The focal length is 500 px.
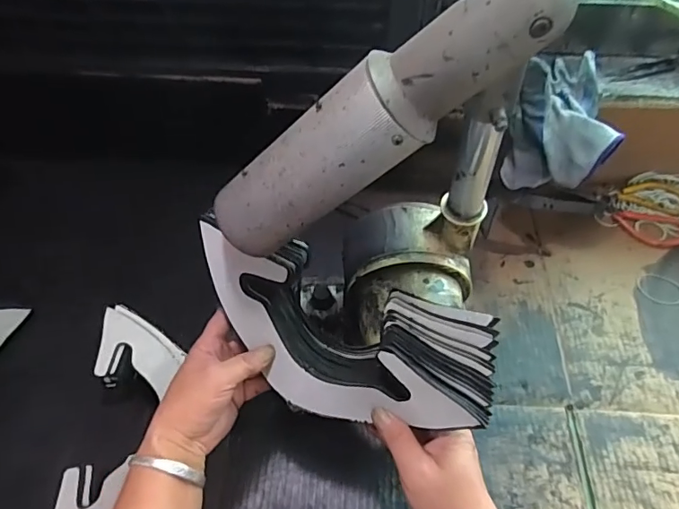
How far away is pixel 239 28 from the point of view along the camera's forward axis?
24.09 inches

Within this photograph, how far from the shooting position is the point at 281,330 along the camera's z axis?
0.45 meters

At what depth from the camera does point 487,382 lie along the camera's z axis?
0.36 meters

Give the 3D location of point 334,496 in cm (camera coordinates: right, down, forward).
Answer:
(-0.6, 26.3, 54.2)

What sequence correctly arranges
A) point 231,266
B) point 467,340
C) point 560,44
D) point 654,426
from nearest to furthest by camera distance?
point 467,340, point 231,266, point 654,426, point 560,44

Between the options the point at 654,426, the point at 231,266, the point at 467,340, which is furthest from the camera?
the point at 654,426

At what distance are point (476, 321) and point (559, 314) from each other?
0.34 metres

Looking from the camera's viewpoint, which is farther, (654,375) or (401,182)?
(401,182)

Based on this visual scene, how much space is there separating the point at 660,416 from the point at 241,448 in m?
0.48

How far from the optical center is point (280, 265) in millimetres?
415

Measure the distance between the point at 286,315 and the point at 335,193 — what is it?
6.16 inches

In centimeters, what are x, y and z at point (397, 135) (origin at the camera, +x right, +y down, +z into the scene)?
(3.5, -7.1, 29.8)

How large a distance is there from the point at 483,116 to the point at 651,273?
0.49m

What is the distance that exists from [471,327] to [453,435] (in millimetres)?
83

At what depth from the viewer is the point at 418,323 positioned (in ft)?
1.26

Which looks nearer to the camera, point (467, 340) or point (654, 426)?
point (467, 340)

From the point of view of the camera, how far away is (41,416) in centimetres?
60.2

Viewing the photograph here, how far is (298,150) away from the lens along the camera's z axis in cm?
32.8

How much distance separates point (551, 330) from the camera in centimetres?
64.0

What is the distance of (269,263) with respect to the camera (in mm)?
414

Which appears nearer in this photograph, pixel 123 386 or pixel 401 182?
pixel 123 386

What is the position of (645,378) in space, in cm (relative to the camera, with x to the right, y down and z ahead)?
(36.8, 14.9, 60.0)

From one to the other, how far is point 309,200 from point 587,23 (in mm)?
581
